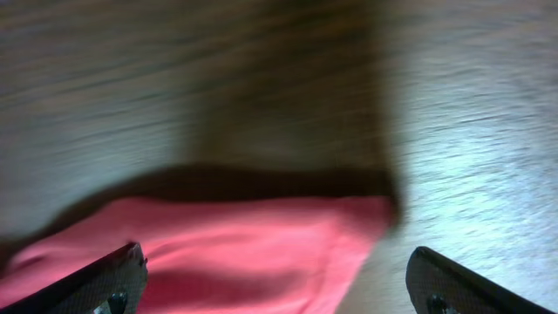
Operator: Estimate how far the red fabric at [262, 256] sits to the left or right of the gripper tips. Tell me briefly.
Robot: My estimate is 0.5 cm left.
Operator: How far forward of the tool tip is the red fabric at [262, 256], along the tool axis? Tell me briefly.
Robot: 0.9 cm along the approach axis.
